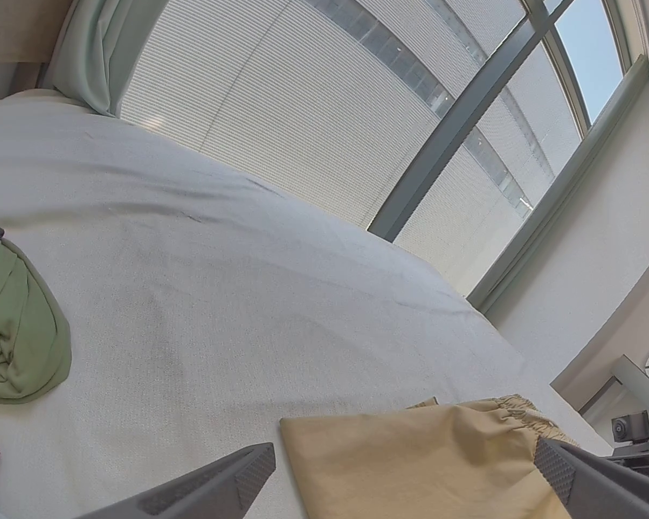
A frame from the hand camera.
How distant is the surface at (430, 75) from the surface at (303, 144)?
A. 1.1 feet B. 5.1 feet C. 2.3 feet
C
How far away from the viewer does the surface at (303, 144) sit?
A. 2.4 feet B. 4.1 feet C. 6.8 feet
B
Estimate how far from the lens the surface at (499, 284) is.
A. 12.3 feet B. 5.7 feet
B
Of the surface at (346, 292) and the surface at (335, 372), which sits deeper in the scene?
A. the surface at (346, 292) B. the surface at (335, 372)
A
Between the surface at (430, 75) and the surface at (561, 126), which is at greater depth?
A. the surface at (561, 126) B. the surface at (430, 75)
A
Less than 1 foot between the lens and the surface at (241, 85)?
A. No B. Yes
A
